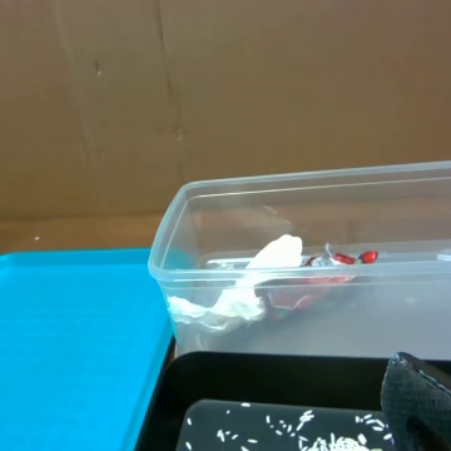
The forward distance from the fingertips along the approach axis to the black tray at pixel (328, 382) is 139 millimeters.
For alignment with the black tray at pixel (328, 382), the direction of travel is right.
